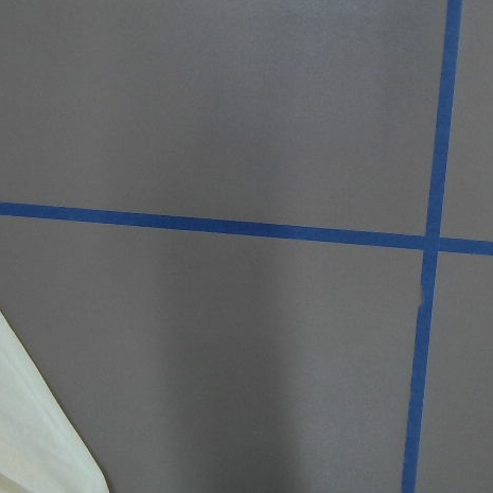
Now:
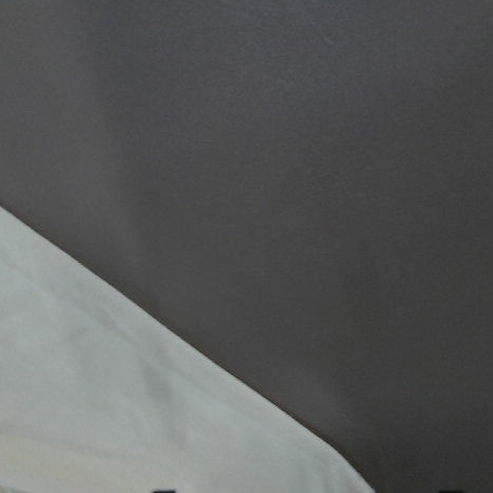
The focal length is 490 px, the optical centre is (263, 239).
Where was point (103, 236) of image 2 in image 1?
[40, 341]
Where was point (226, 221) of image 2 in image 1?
[97, 358]
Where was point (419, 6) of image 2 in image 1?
[207, 308]
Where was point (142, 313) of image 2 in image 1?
[43, 382]
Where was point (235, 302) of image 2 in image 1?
[87, 394]
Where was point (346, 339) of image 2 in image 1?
[127, 429]
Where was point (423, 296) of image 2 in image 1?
[165, 424]
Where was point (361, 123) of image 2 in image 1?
[167, 343]
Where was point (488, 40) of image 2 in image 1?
[227, 333]
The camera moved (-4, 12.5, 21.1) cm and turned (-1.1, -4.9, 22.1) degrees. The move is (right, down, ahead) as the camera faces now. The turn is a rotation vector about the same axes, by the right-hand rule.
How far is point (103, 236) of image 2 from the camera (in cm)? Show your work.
Same point in image 1: (40, 341)
Lens distortion: small
Without the rotation = (40, 341) rotated by (1.1, 4.9, -22.1) degrees = (139, 394)
Parallax in y = 394 − 236 = 158 px
Pixels from centre = 394 − 239 = 155 px
Depth = (focal length × move down − pixels from centre × move ahead) / parallax = (490 × 12.5 − 155 × 21.1) / 158 = (6125 − 3270.5) / 158 = 2854.5 / 158 = 18.1 cm
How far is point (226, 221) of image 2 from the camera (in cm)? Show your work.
Same point in image 1: (97, 358)
Lens distortion: small
Without the rotation = (97, 358) rotated by (1.1, 4.9, -22.1) degrees = (195, 390)
Parallax in y = 390 − 221 = 169 px
Pixels from centre = 390 − 239 = 151 px
Depth = (focal length × move down − pixels from centre × move ahead) / parallax = (490 × 12.5 − 151 × 21.1) / 169 = (6125 − 3186.1) / 169 = 2938.9 / 169 = 17.4 cm
